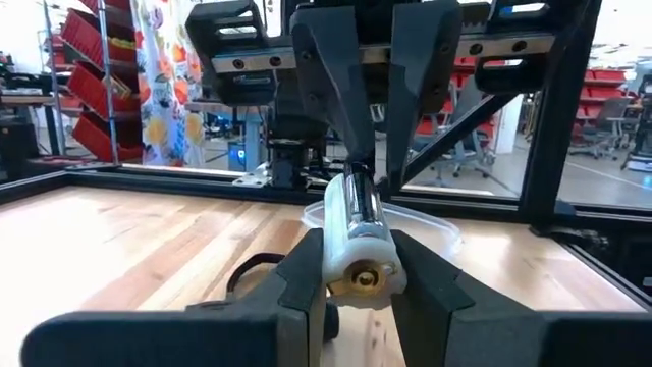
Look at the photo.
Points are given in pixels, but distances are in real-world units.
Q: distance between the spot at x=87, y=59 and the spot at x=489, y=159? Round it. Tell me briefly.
Approximately 351 cm.
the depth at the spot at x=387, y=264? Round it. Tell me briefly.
Approximately 9 cm.
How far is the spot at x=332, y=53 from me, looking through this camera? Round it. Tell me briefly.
About 15 cm.
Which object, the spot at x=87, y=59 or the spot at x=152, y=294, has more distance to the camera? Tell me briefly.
That would be the spot at x=87, y=59.
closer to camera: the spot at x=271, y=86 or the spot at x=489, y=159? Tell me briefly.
The spot at x=271, y=86 is closer.
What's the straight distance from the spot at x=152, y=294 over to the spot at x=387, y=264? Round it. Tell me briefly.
roughly 25 cm
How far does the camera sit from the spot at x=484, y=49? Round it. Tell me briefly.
That's 17 cm.
